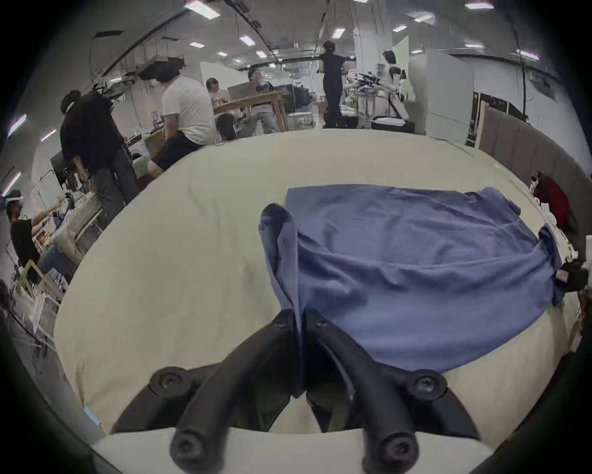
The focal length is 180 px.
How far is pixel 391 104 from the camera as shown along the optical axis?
2.023 metres

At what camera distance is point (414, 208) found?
25.0 centimetres

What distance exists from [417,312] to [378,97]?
12.504ft

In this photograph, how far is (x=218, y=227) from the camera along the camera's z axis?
28.8cm

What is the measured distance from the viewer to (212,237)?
0.270 metres

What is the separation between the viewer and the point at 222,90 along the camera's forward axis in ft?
5.687

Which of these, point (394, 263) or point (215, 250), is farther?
point (215, 250)

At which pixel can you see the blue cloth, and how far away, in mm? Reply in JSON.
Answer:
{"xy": [416, 255], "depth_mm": 181}

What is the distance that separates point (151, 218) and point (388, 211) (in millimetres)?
540

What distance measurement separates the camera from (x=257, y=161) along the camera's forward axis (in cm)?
51.9

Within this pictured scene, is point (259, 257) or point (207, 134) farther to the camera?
point (207, 134)

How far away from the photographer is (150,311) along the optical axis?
0.177 m

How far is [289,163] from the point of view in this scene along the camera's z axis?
1.533 feet

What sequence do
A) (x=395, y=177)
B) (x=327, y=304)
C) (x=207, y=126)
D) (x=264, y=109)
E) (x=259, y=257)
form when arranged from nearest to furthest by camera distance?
(x=327, y=304) → (x=259, y=257) → (x=395, y=177) → (x=207, y=126) → (x=264, y=109)

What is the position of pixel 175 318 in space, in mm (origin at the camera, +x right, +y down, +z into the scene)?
(-150, 100, 170)

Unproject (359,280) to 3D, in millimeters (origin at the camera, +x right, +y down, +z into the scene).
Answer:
(64, 44, 169)

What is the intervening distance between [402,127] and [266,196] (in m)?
2.904

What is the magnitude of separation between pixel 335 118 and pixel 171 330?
369.8 cm
